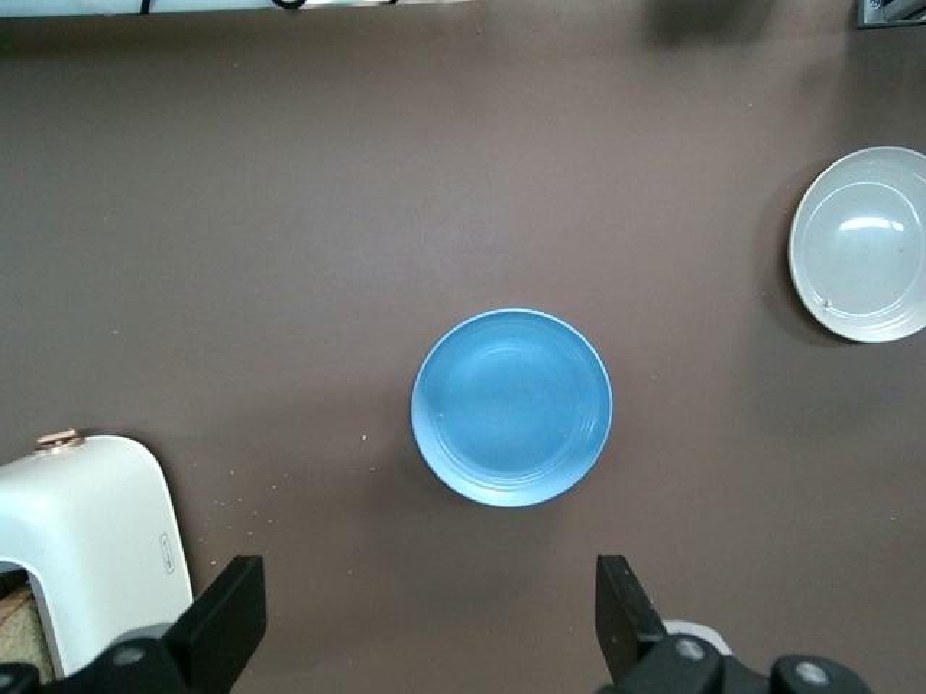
Question: Question for the scene: gripper goes 9 inches ahead in its facing direction — is the blue plate at (512,408) still beyond it?
(A) No
(B) Yes
Answer: B

Question: What's the sideways correction so the jaws line up with the blue plate at (512,408)?
(A) right 2.2 inches
(B) left 2.2 inches
Answer: A

